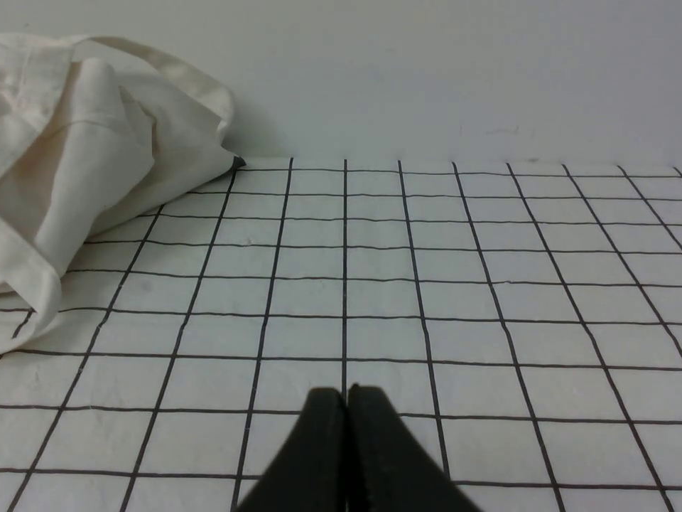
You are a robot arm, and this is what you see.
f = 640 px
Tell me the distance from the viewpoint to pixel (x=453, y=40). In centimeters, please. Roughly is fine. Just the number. 54
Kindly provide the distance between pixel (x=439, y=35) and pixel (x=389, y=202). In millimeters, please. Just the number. 143
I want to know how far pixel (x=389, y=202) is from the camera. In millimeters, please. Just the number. 530
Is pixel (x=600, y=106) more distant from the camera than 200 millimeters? yes
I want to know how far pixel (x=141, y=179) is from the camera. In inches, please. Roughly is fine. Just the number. 19
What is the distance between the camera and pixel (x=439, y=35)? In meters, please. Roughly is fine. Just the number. 0.54
